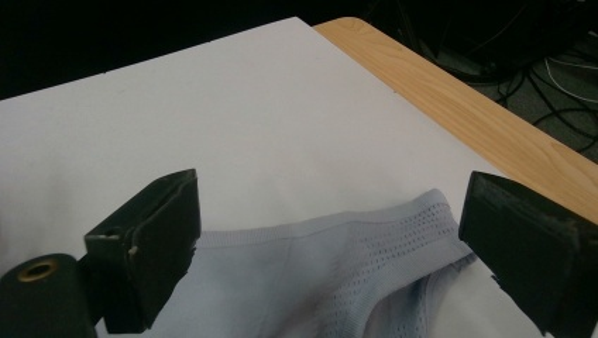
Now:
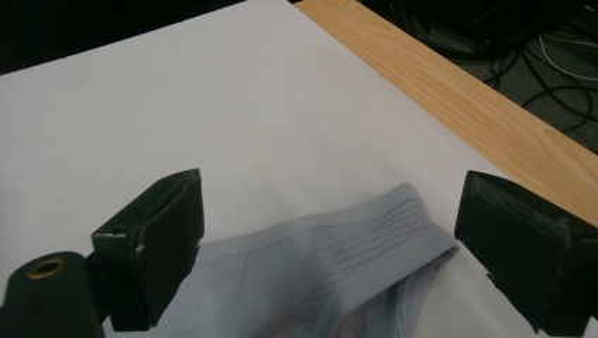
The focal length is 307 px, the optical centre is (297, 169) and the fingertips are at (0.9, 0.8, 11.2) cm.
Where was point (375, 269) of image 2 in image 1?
[404, 264]
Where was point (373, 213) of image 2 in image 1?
[404, 214]
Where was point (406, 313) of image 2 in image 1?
[428, 309]
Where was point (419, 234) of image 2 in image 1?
[447, 235]
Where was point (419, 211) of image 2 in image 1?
[447, 215]
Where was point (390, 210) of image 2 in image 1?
[420, 213]
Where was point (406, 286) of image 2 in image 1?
[429, 284]
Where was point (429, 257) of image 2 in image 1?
[456, 255]
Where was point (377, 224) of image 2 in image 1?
[408, 224]
